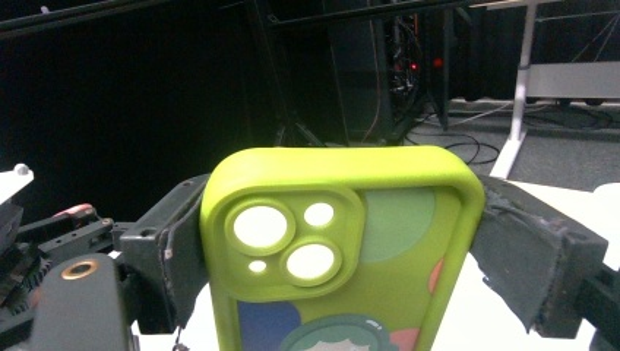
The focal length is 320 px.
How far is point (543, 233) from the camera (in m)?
0.068
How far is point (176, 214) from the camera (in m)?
0.072
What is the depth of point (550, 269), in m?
0.067
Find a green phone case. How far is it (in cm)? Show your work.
Location: (338, 225)
Edges: (203, 248), (467, 248)
Apparent size = 467 - 203 = 264 px
Physical size ~ 6.9 cm
Depth = focal length * physical size / apparent size = 320 * 6.9 / 264 = 8.4 cm
